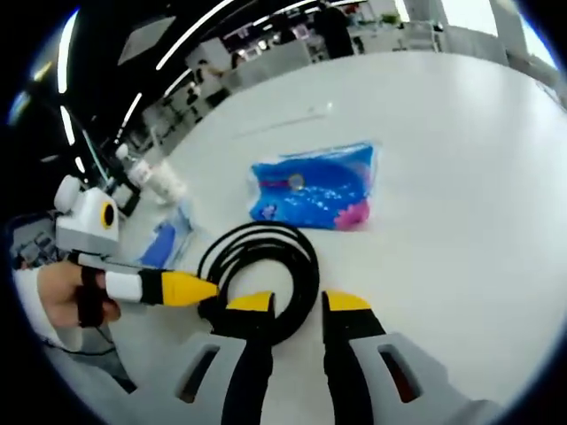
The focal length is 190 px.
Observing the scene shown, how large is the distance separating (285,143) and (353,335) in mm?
273

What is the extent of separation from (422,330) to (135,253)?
0.507 m

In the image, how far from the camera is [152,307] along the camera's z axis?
19.0 cm

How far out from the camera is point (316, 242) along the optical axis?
16.3 cm

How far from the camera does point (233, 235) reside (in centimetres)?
20.4

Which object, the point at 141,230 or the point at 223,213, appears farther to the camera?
the point at 141,230

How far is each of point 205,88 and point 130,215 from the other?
318.8 centimetres

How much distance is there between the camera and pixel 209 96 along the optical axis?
276.5 cm

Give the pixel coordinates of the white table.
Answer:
(461, 177)

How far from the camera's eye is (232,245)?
0.595 ft

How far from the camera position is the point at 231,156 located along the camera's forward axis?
13.60 inches

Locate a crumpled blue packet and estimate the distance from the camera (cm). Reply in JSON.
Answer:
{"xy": [319, 190], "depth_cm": 18.7}

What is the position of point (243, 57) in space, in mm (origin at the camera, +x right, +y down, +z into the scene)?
(-893, -2723, 2510)

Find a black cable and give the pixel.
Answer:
(266,266)

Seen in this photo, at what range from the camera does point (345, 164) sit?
16.8 cm

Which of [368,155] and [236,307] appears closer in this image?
[236,307]

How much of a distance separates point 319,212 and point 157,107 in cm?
503.6

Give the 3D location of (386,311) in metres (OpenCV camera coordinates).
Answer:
(0.065, 0.072, 0.104)

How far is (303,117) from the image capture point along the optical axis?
1.061 ft

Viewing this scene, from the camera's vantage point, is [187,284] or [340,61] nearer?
[187,284]
